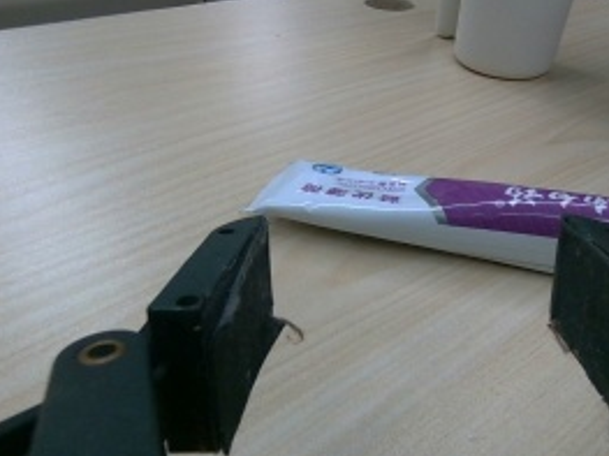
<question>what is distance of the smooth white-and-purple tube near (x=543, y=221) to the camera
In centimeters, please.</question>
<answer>I'd estimate 16.1 cm.</answer>
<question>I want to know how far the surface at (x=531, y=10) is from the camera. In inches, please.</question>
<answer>I'd say 11.3 in.</answer>
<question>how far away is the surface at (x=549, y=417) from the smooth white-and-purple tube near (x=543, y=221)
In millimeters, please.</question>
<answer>About 63 mm apart.</answer>
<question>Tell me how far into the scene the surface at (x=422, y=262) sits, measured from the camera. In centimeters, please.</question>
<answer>Approximately 18.4 cm.</answer>
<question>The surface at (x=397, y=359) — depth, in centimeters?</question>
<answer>Roughly 15.1 cm.</answer>
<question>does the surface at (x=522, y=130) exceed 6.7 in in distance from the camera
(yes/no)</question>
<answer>Yes.</answer>
